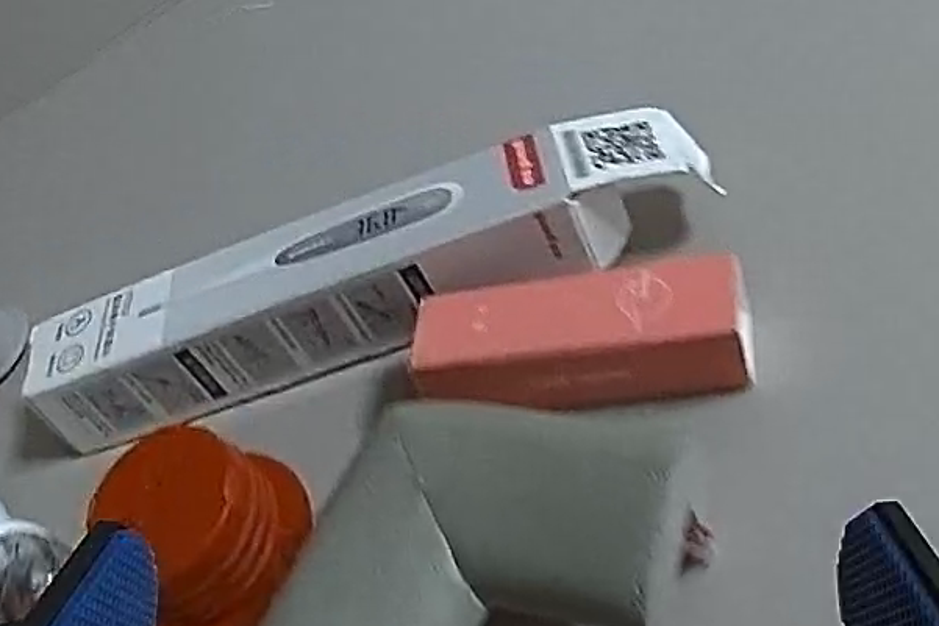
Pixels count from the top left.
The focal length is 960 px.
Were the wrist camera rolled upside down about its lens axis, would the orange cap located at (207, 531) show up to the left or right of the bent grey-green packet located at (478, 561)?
right

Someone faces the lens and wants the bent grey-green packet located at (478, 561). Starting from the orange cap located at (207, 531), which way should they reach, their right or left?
left

